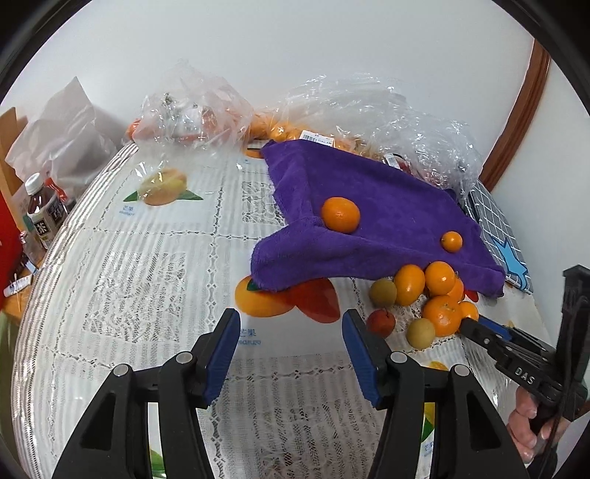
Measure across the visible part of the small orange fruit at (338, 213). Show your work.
Real size ≈ 4.0 cm
Edges: (321, 209), (359, 219)
Size in pixels = √((359 - 321)² + (219 - 209)²) = 39 px
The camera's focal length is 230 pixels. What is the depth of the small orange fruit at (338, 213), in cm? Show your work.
Depth = focal length · real size / size in pixels = 230 · 4.0 / 39 = 23.6 cm
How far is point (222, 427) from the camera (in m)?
0.099
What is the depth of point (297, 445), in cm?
10.0
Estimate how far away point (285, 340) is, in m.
0.147
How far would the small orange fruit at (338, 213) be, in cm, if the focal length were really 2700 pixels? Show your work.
Depth = focal length · real size / size in pixels = 2700 · 4.0 / 39 = 276.9 cm
